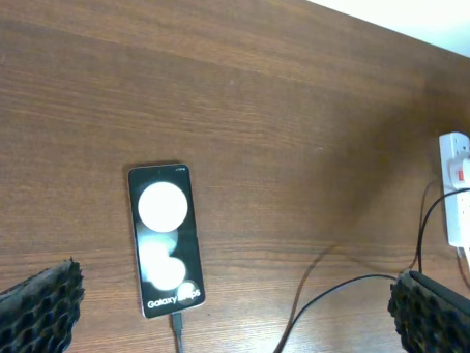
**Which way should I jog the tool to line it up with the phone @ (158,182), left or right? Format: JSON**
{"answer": "left"}

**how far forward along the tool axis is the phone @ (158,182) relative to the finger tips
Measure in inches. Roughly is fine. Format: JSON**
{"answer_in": 11}

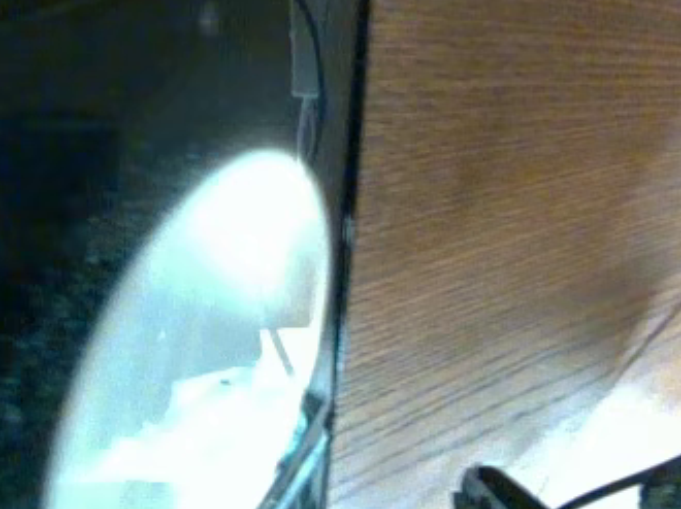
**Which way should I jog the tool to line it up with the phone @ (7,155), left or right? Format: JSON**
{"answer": "left"}

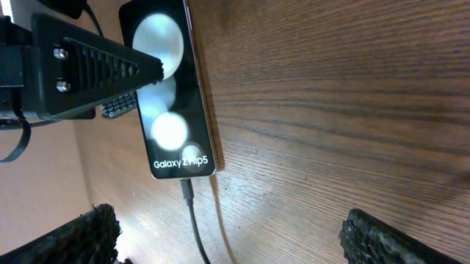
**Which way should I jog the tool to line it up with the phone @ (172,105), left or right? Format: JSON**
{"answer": "left"}

